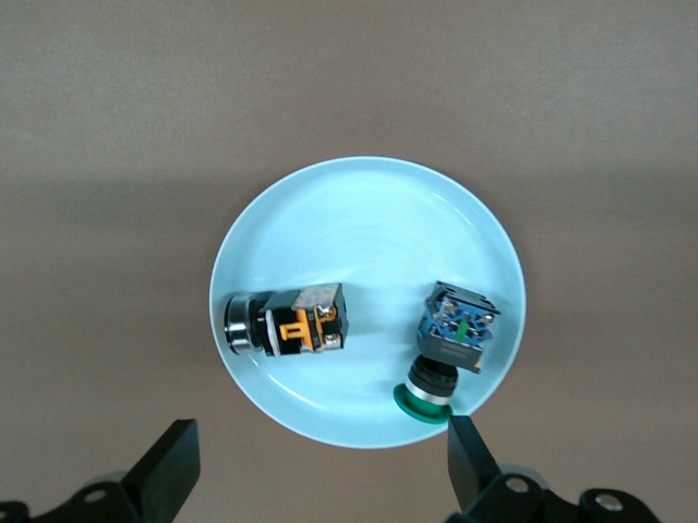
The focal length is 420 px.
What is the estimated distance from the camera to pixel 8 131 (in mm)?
244

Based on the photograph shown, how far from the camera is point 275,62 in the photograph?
0.228 metres

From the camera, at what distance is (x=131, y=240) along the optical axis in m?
0.261

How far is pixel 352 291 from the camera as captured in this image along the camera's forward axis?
0.265 meters

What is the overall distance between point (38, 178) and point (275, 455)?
23.8 cm

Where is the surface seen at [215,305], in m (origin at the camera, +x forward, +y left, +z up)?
(0.254, 0.083, -0.023)

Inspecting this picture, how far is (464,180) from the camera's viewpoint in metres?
0.243

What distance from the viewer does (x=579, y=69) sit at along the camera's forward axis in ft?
0.731

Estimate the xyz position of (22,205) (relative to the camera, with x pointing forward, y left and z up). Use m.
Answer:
(0.256, 0.202, 0.038)

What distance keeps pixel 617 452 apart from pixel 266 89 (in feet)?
1.087

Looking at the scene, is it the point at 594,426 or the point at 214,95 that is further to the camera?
the point at 594,426

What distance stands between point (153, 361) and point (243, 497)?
126 mm

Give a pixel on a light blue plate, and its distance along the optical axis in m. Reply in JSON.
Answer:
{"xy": [360, 222], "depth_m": 0.251}

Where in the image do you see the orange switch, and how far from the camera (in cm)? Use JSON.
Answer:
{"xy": [292, 323], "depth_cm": 23.5}

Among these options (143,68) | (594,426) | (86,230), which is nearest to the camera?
(143,68)

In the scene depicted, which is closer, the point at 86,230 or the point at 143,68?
the point at 143,68

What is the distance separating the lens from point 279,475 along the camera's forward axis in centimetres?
31.0

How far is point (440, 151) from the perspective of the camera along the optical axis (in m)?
0.239

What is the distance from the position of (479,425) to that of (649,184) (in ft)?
0.604
